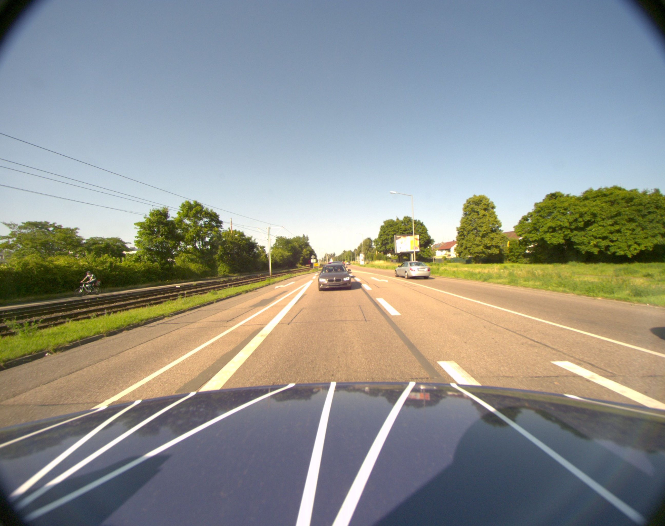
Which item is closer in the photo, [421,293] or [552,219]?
[421,293]

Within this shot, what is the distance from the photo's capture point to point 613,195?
94.2ft

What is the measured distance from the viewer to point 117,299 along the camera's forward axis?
14.7 m

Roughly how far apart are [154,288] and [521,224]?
5035 cm

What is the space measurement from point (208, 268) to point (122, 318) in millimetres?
31061

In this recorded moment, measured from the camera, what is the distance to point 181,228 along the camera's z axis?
108 ft

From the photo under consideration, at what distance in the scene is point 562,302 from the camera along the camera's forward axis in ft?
27.3

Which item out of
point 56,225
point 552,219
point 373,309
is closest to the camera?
point 373,309

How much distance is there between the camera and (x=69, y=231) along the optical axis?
5930cm

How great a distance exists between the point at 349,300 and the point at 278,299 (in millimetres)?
3644

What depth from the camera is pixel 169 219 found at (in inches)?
1107

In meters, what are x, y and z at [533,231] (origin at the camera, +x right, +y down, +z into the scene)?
(29.93, -5.12, 35.00)

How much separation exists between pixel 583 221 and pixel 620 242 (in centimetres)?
601

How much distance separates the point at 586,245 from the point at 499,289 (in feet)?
96.8

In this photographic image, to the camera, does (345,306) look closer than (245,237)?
Yes

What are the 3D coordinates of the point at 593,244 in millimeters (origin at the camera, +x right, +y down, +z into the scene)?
(32007, -2552, 28795)

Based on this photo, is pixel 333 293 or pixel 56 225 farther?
pixel 56 225

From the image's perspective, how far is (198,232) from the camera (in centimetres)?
3415

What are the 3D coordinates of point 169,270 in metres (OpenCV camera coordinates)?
(-20.62, 0.55, 29.33)

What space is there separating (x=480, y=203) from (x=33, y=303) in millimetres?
63657

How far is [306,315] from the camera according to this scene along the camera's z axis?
7520mm

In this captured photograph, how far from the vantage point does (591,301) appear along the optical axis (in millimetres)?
8128

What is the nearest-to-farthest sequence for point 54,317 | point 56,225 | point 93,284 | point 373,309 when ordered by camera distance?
1. point 373,309
2. point 54,317
3. point 93,284
4. point 56,225
